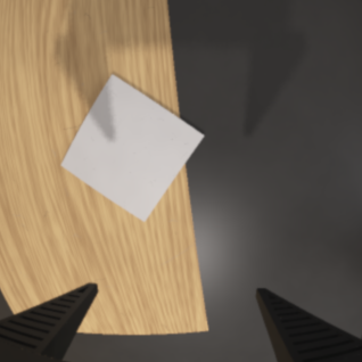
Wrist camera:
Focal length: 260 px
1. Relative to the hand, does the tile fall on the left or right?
left
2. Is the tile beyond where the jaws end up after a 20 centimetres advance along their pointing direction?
no
